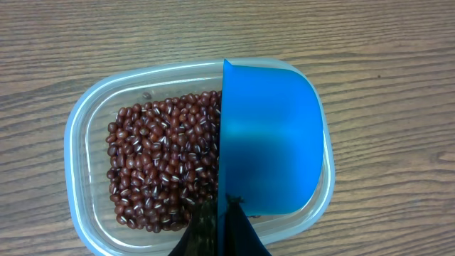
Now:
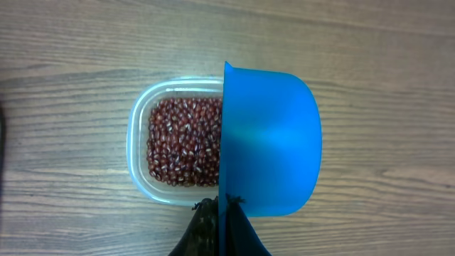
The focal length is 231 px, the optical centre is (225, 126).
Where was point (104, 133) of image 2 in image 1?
[56, 170]
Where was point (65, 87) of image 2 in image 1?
out of view
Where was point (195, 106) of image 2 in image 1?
[170, 109]
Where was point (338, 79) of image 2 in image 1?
[355, 46]
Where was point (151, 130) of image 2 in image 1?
[113, 155]
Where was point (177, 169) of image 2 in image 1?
[158, 206]
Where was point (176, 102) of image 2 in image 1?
[144, 109]
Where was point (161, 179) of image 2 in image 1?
[137, 225]
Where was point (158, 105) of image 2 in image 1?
[118, 117]
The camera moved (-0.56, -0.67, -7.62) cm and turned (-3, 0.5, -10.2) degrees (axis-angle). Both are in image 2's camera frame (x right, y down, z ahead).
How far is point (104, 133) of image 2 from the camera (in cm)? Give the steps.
Same point in image 1: (56, 170)
Lens distortion: small
Corrected for the turn = (56, 170) rotated by (3, -0.5, 10.2) degrees = (50, 127)
Disparity in x = 50 - 104 = -54 px
Pixels from centre = 50 - 225 = -175 px
Depth = (focal length × move right - pixels from centre × move ahead) / disparity = (231 × (-0.56) - (-175) × (-7.62)) / (-54) = (-129.36 - 1333.5) / (-54) = -1462.86 / (-54) = 27.1 cm
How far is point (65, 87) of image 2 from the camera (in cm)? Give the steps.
Same point in image 1: out of view, so can't triangulate
Depth ≈ 26.3 cm
